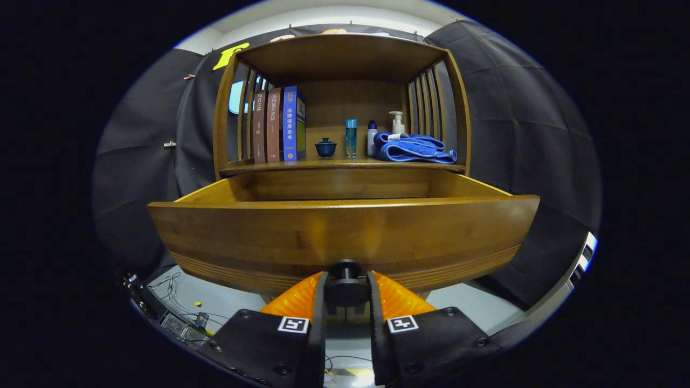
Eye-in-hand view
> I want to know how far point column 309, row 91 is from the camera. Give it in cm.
Maybe 54.7 cm.
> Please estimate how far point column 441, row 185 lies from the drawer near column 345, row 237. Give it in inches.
Roughly 13.4 in.
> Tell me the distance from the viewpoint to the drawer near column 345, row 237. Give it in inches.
About 5.4 in from the camera.
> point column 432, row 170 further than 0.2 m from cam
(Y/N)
Y
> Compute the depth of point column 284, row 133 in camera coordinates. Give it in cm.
45.3 cm or so.
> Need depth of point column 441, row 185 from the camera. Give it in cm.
It's about 38.0 cm away.
